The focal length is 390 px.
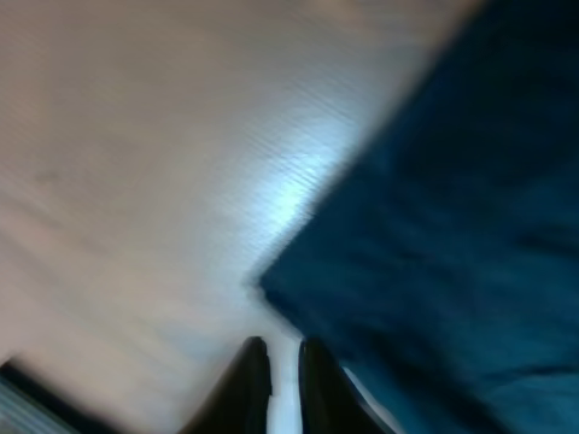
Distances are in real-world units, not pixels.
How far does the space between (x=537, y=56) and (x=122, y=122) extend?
7.10 inches

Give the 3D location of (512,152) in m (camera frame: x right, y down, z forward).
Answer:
(0.083, -0.024, 0.146)

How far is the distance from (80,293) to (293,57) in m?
0.223

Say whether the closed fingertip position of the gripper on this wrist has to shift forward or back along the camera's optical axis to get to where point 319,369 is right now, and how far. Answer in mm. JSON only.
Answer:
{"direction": "back", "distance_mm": 19}

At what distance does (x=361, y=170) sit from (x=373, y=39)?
51 mm

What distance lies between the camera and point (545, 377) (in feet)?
0.595

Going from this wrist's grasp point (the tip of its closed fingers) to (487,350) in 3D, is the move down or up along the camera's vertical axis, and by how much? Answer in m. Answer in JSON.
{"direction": "down", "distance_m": 0.029}

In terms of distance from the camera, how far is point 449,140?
0.151m

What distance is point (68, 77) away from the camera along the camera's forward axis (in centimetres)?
19.6

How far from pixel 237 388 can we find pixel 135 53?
164mm

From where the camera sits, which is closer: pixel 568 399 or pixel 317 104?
pixel 317 104

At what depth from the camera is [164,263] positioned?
9.11 inches

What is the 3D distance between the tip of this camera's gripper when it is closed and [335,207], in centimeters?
9.5

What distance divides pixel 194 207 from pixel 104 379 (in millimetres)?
201

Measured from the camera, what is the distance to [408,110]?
15.1 cm

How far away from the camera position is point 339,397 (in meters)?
0.066

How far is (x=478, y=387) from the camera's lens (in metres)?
0.197

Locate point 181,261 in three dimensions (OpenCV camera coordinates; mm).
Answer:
(-62, 25, 226)

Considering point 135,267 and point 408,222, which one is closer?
point 408,222

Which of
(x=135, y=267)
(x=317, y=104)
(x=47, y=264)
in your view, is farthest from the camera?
(x=47, y=264)

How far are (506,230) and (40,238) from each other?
276 mm

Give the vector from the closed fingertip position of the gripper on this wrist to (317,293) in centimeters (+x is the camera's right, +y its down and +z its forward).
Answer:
(1.7, 0.6, 10.8)

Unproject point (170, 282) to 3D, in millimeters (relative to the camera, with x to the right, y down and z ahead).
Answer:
(-72, 40, 237)

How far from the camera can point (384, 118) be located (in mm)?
155

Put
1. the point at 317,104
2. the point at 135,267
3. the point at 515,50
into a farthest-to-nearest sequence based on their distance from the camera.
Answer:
the point at 135,267 > the point at 317,104 > the point at 515,50

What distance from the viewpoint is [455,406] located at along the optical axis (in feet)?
0.675

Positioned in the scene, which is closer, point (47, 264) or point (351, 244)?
point (351, 244)
